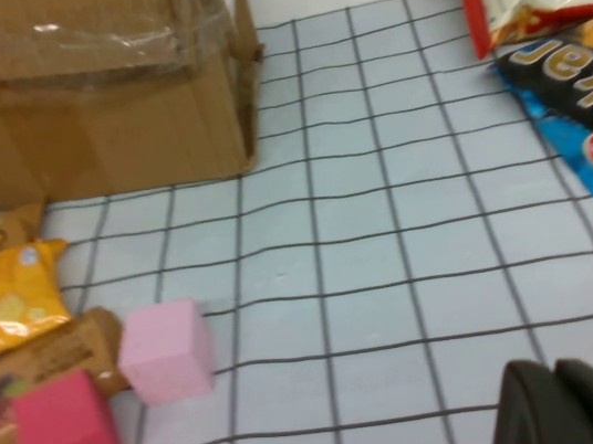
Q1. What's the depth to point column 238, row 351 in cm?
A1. Around 35.7 centimeters

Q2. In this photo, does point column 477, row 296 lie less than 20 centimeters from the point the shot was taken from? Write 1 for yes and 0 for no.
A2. 0

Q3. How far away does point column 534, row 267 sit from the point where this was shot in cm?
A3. Around 36.4 centimeters

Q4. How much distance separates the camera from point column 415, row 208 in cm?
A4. Around 41.2 centimeters

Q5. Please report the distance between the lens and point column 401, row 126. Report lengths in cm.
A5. Around 47.3 centimeters

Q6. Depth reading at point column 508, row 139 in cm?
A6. Around 44.3 centimeters

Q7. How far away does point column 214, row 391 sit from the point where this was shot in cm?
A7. Around 34.2 centimeters

